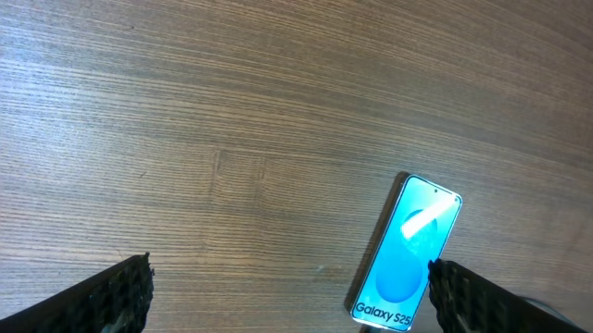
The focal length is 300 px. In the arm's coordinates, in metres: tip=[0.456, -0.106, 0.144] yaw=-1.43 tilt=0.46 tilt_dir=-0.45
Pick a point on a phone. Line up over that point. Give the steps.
Phone: pixel (422, 206)
Spot straight below the gripper: (243, 193)
Error right in the image ≈ 0.167 m
Error up in the image ≈ -0.017 m
Image right, in the arm's axes = (cos(yaw), sin(yaw)) = (cos(-1.43), sin(-1.43)) = (0.140, -0.990)
Image up, in the arm's axes = (-sin(yaw), cos(yaw)) = (0.990, 0.140)
Move = error right * image right + error up * image up = 0.167 * (0.140, -0.990) + (-0.017) * (0.990, 0.140) = (0.007, -0.168) m
Goal = tip + move = (0.456, -0.106) + (0.007, -0.168) = (0.463, -0.274) m
Distance to move = sqrt(0.007^2 + (-0.168)^2) = 0.168 m
Lined up to begin with (within 0.02 m)? 0.168 >= 0.02, so no
